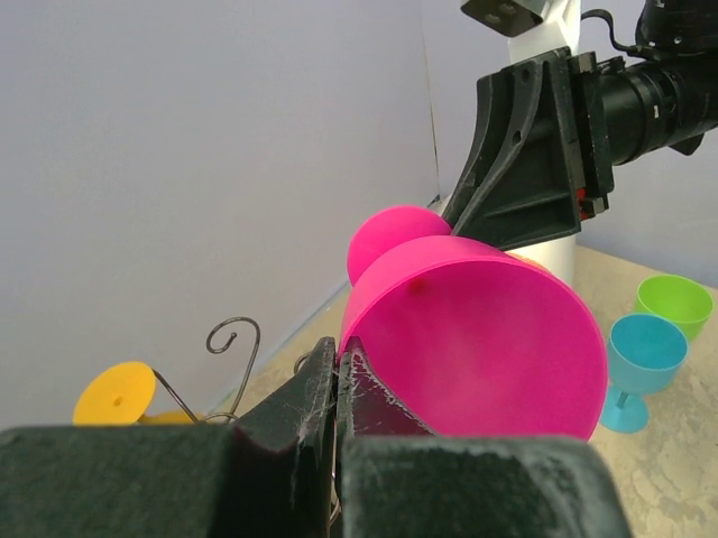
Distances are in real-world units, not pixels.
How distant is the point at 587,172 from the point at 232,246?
1.870 feet

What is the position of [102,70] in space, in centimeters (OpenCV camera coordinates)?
(-30.2, -23.4, 49.7)

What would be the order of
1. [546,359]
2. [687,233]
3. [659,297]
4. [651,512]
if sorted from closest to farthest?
[546,359]
[651,512]
[659,297]
[687,233]

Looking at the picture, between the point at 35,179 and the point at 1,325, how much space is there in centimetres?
17.5

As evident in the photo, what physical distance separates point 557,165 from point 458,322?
123mm

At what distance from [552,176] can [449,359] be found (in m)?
0.135

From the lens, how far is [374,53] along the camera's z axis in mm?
797

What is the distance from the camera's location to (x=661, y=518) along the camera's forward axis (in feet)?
1.730

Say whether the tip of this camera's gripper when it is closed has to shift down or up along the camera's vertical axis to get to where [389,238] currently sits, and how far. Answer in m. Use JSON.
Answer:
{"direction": "up", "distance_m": 0.047}

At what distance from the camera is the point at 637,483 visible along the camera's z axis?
55.8cm

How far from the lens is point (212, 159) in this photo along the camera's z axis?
2.079 feet

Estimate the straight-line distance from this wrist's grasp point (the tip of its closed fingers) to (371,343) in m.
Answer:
0.041

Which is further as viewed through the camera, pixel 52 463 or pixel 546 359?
pixel 546 359

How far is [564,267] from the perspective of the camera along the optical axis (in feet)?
1.897

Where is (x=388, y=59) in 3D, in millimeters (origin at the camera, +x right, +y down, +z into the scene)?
(46, -407, 829)

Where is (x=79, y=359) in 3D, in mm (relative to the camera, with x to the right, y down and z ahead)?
(-385, 116, 581)

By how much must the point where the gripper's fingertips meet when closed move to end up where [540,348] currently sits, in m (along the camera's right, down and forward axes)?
(0.073, 0.003, 0.013)

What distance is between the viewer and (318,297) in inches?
35.31

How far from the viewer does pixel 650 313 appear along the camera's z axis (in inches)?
21.39

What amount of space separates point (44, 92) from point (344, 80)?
456mm

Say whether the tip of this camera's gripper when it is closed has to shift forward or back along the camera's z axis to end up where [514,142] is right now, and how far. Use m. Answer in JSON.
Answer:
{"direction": "forward", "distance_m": 0.098}

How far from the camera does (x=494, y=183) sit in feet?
0.826

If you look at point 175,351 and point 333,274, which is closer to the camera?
point 175,351

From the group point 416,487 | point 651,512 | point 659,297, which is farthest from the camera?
point 659,297

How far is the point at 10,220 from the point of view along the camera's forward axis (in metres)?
0.478

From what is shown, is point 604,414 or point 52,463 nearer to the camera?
point 52,463
